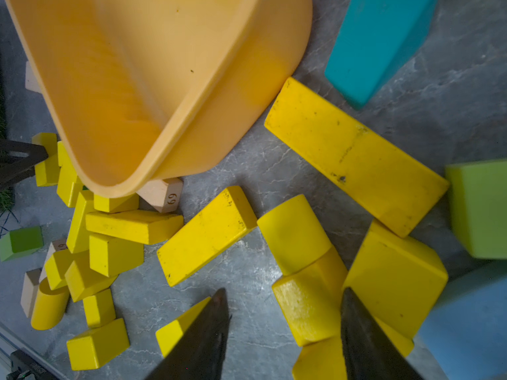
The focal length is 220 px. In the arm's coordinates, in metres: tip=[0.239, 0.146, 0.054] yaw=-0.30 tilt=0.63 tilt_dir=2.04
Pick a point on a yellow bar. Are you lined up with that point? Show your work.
Yellow bar: pixel (307, 309)
Spot straight below the gripper: (295, 288)
Offset right in the picture ~ 0.006 m
Offset up in the picture ~ -0.008 m
Picture right, in the arm's axes = (cos(yaw), sin(yaw)) = (cos(-0.30), sin(-0.30)) = (0.955, -0.296)
Picture up, in the arm's axes = (-sin(yaw), cos(yaw)) = (0.296, 0.955)
Move = offset right * picture right + offset up * picture up = 0.006 * (0.955, -0.296) + (-0.008) * (0.296, 0.955) = (0.003, -0.009) m
Target = tip + move = (0.239, 0.146) + (0.003, -0.009) = (0.242, 0.137) m
Distance to move = sqrt(0.003**2 + (-0.009)**2) = 0.009 m
Lined up (within 0.02 m)? 0.009 < 0.02, so yes
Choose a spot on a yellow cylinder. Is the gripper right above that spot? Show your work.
Yellow cylinder: pixel (292, 233)
Spot straight below the gripper: (295, 288)
Offset right in the picture ~ -0.003 m
Offset up in the picture ~ 0.024 m
Picture right, in the arm's axes = (cos(yaw), sin(yaw)) = (cos(-0.30), sin(-0.30)) = (0.955, -0.296)
Picture up, in the arm's axes = (-sin(yaw), cos(yaw)) = (0.296, 0.955)
Move = offset right * picture right + offset up * picture up = -0.003 * (0.955, -0.296) + 0.024 * (0.296, 0.955) = (0.004, 0.024) m
Target = tip + move = (0.239, 0.146) + (0.004, 0.024) = (0.243, 0.170) m
Distance to move = sqrt(0.004**2 + 0.024**2) = 0.024 m
Lined up (within 0.02 m)? 0.024 >= 0.02, so no
